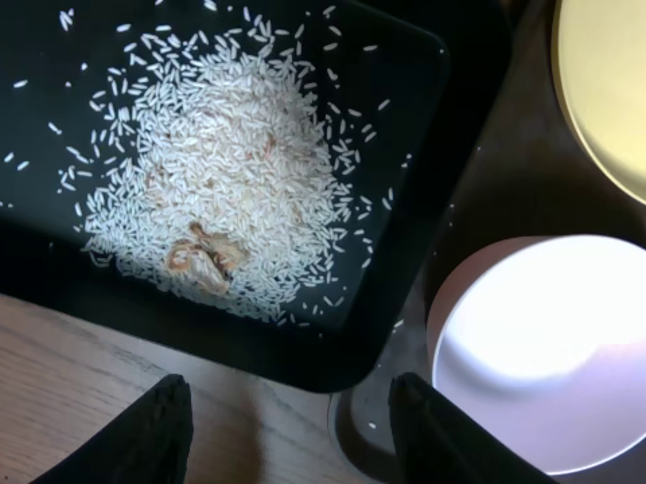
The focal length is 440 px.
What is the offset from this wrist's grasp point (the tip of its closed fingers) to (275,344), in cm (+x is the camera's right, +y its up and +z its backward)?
(-1.7, -2.1, -13.5)

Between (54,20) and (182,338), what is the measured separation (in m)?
0.161

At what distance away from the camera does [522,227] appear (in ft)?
0.785

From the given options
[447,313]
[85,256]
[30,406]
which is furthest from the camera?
[30,406]

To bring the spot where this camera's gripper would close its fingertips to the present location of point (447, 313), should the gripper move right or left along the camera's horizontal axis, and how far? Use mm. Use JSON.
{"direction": "right", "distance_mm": 63}

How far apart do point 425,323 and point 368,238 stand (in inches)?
2.32

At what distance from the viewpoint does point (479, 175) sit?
0.230 metres

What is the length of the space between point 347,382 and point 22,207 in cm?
18.6

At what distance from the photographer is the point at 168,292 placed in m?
0.228

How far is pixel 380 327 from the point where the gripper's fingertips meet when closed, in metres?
0.122

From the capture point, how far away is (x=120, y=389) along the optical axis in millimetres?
244

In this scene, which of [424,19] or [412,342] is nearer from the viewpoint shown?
[424,19]

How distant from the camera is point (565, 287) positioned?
248 mm

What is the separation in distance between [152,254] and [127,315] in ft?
0.114

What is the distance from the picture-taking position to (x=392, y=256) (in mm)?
227

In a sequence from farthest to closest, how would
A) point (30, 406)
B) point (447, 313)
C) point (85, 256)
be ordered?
point (30, 406) → point (85, 256) → point (447, 313)

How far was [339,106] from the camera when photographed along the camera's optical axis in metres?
0.215

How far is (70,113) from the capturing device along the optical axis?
20.3 centimetres

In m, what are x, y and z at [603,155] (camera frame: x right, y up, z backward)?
(0.140, 0.043, -0.229)

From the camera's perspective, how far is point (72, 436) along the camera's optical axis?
24.9cm

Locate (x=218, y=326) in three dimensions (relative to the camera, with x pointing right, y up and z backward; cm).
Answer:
(-5.5, -4.4, -22.6)

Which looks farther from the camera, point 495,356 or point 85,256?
point 495,356

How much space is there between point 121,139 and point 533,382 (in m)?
0.262

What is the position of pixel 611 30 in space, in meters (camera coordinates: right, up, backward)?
(0.136, 0.100, -0.216)

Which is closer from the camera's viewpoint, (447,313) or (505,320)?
(447,313)

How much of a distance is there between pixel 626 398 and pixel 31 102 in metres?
0.328

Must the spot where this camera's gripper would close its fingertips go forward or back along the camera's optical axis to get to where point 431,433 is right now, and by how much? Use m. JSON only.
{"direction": "back", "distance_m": 0.022}
